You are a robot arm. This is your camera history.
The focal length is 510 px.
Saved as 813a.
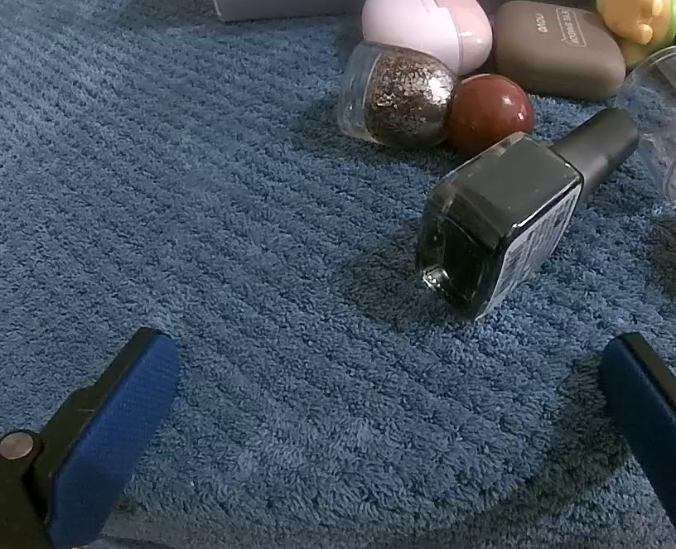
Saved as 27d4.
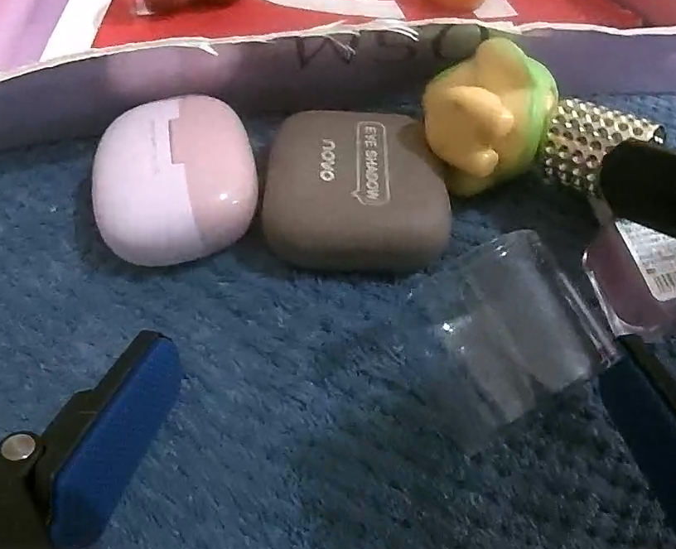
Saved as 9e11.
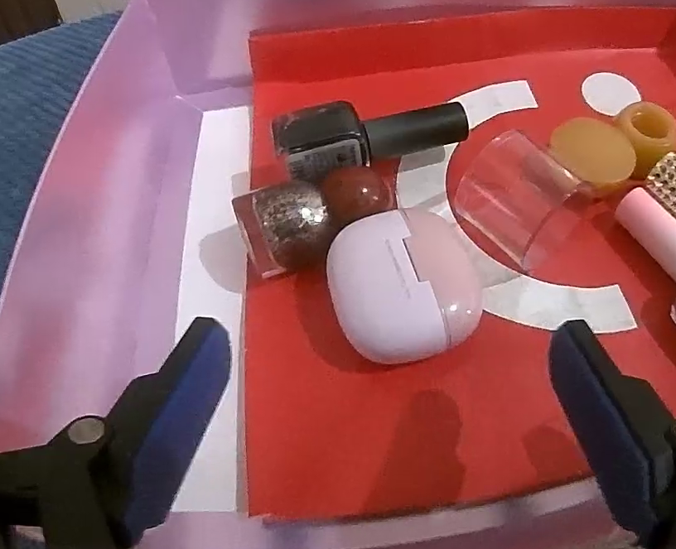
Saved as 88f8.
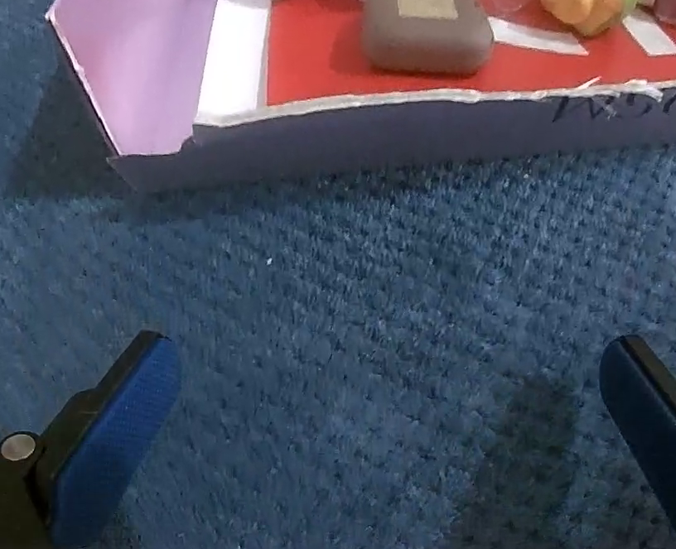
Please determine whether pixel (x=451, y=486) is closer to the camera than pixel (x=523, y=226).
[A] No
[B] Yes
B
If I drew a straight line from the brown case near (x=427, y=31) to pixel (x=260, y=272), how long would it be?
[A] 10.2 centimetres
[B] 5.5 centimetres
A
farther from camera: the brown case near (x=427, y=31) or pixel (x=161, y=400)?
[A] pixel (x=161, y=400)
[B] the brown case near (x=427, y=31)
B
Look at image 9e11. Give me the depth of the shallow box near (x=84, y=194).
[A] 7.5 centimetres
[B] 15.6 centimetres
B
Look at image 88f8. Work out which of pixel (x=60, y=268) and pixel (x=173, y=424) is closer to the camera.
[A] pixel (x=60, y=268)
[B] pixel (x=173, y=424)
B
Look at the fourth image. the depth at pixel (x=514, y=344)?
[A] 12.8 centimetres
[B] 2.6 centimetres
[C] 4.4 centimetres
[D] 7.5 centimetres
A
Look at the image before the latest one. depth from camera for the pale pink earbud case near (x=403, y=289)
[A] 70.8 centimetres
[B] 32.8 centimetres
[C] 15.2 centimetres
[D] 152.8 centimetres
C
